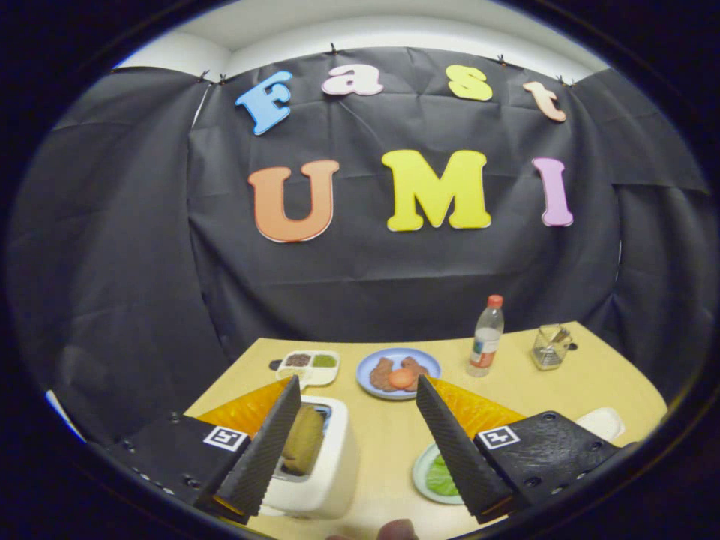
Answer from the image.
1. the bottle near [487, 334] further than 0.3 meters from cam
yes
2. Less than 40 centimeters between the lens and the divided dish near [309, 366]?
no
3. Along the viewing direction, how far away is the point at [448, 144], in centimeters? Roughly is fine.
70 centimeters or so.
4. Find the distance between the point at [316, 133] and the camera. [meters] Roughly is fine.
0.73 meters or so.
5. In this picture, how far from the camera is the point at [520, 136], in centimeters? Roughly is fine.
64 centimeters from the camera.
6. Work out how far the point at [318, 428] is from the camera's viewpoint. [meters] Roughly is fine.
That's 0.22 meters.
